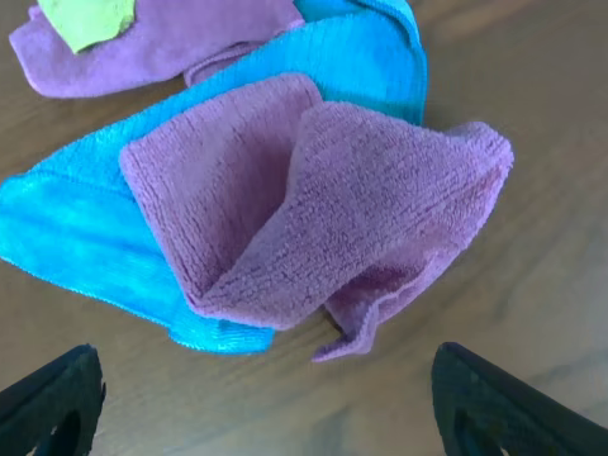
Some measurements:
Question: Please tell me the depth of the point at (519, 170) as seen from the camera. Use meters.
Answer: about 0.282 m

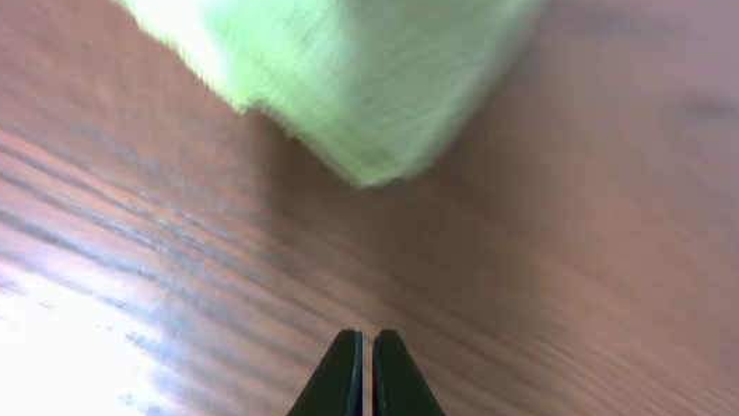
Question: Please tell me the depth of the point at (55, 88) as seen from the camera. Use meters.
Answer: about 0.158 m

